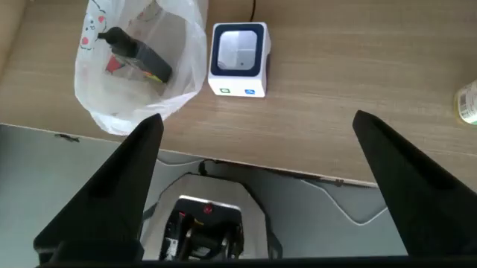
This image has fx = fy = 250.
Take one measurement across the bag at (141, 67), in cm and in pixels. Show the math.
Physical size ≈ 20.2 cm
Endpoints: (75, 67), (206, 67)
Size in the image = 206 − 75 = 131 px
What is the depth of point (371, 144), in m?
0.106
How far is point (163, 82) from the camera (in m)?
0.481
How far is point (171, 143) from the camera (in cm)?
46.0
